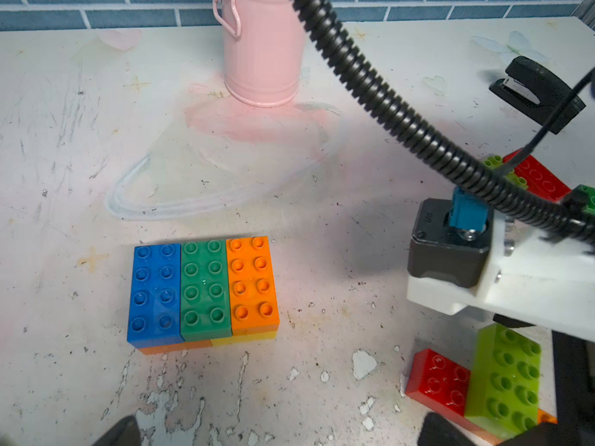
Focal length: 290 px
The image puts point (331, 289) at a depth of 24.5 cm.
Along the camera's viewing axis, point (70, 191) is 26.1 cm out.
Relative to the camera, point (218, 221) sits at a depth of 26.4 cm.
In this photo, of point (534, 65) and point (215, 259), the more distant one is point (534, 65).
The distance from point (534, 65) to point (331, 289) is 38.4 cm.
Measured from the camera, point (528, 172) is 32.3 cm away.
